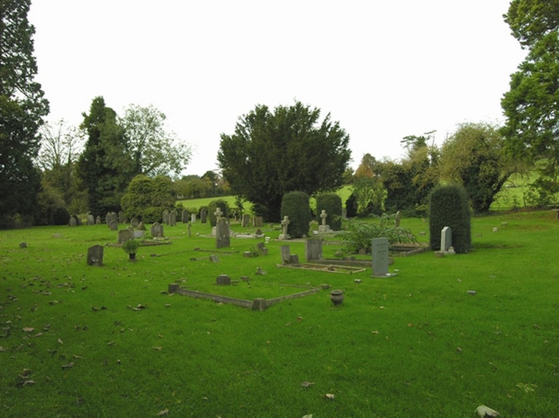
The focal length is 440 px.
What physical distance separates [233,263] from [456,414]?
11540 millimetres

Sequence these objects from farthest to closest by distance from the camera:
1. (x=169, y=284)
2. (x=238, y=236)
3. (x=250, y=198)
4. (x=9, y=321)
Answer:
(x=250, y=198) > (x=238, y=236) > (x=169, y=284) > (x=9, y=321)

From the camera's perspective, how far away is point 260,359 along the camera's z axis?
19.4ft

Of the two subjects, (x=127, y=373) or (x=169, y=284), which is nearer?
(x=127, y=373)

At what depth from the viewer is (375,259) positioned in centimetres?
1187

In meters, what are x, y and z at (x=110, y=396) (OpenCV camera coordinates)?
(-1.90, 2.11, 4.96)

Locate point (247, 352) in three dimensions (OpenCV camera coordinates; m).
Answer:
(-0.45, 2.02, 6.21)

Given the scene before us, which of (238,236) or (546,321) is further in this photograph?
(238,236)

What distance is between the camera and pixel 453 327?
23.3 feet

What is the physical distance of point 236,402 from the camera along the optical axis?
15.6 ft

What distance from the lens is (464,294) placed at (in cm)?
946

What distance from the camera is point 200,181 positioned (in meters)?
76.1

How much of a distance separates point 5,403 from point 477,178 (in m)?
34.7

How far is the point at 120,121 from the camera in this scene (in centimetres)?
5303

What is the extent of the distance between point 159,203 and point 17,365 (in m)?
38.8

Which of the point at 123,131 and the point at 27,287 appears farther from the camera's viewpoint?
the point at 123,131

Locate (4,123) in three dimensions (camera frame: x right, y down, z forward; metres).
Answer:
(-14.90, -4.62, 23.91)

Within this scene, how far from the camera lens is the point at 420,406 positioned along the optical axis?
4543mm

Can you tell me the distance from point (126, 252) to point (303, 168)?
20.9 metres

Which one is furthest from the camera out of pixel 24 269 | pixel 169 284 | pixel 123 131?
pixel 123 131

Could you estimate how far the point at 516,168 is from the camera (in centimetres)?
3228

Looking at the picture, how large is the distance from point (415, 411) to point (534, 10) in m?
28.6

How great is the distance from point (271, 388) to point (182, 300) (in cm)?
487
